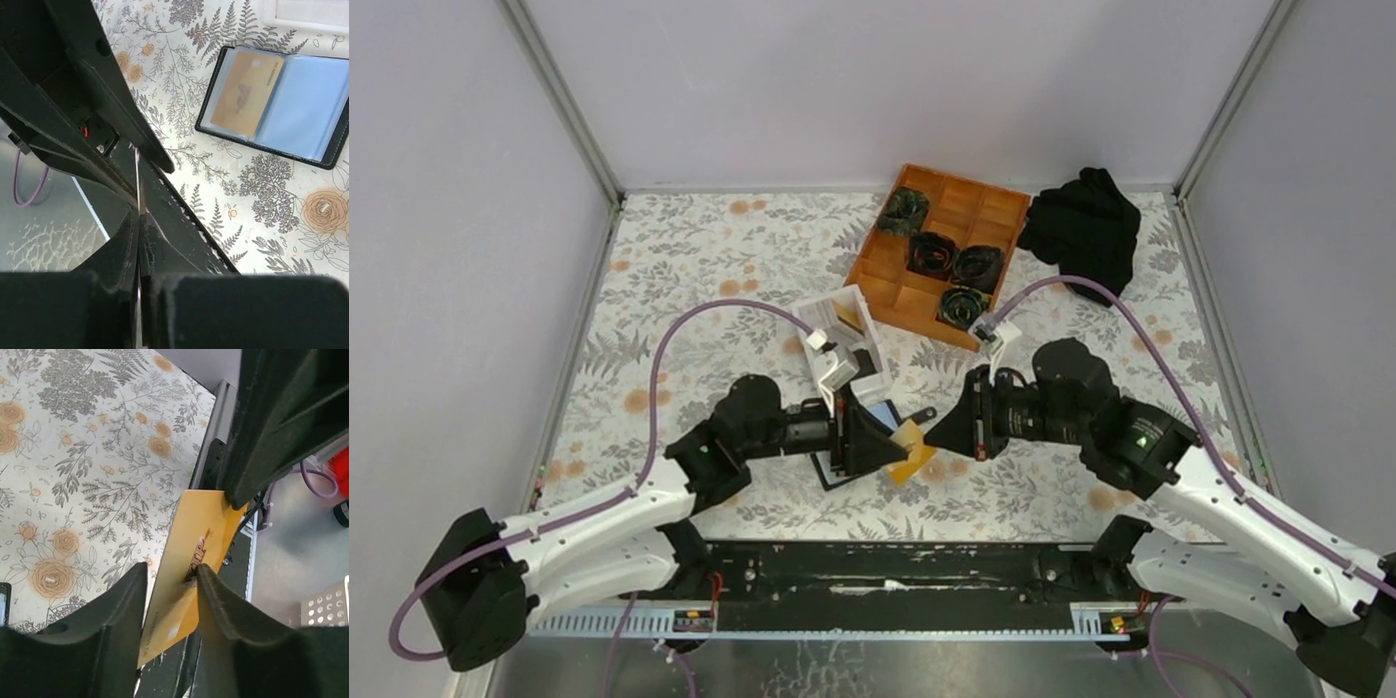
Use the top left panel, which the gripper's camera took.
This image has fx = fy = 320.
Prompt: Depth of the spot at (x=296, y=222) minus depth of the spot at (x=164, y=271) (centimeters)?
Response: 24.6 centimeters

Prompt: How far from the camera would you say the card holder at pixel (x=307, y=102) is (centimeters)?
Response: 32.0 centimeters

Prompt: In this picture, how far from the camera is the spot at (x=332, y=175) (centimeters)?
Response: 31.2 centimeters

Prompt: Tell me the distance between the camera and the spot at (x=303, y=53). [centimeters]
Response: 34.1 centimeters

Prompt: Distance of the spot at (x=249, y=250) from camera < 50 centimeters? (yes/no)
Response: yes

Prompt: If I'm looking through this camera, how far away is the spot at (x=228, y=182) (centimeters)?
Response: 36.7 centimeters

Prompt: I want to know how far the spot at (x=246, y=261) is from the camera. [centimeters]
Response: 34.6 centimeters

